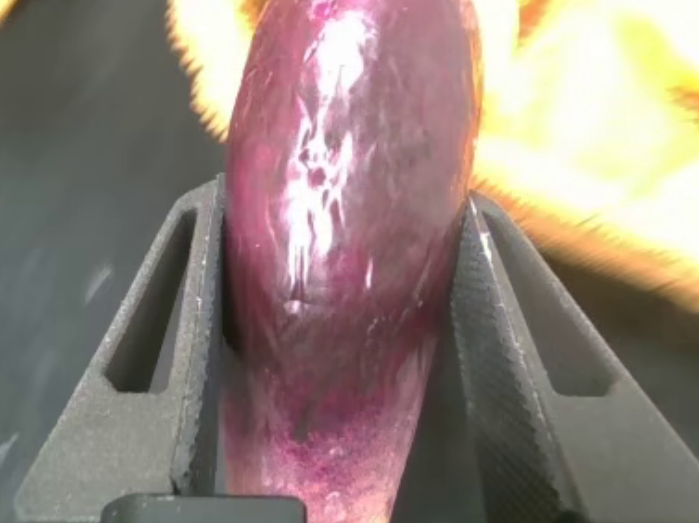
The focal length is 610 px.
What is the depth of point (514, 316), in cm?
9.0
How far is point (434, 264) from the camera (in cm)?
10.3
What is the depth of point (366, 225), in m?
0.096
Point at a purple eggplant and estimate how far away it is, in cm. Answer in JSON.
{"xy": [347, 134], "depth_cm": 9.4}
